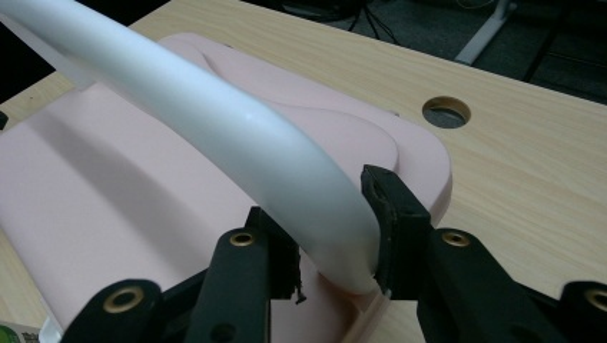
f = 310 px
Q1. Tell me the distance between the camera and the spot at <477, 29>.
A1. ~140.2 centimeters

Q2. Tell me the distance between the camera and the pale wood table at <543, 165>.
A2. ~28.2 centimeters

Q3. Tell me the distance between the camera and the spot at <604, 87>.
A3. ~111.0 centimeters

Q4. Tell me the distance between the camera and the spot at <546, 213>.
A4. ~25.6 centimeters

